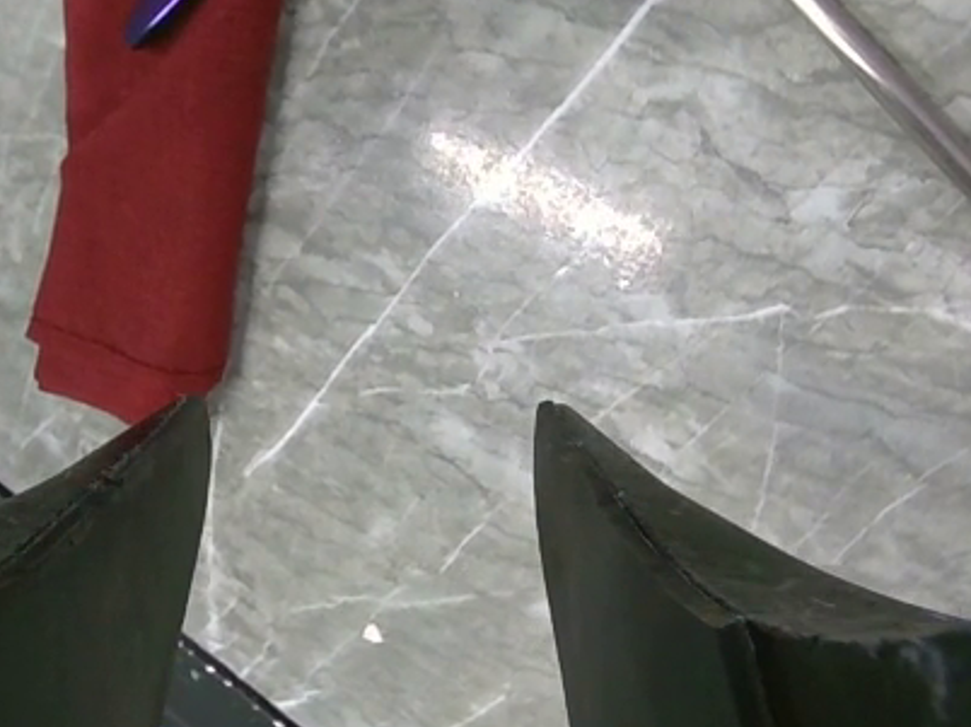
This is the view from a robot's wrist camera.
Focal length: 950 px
The axial distance from the jaws to the slim silver utensil handle is 0.102 m.
With respect to the fingers, the slim silver utensil handle is located on the right.
The forward offset of the red cloth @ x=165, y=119 from the gripper's fingertips along the gripper's pointing direction is 0.181 m.
The arm's lateral step to align the jaws with the red cloth is 0.078 m to the left.
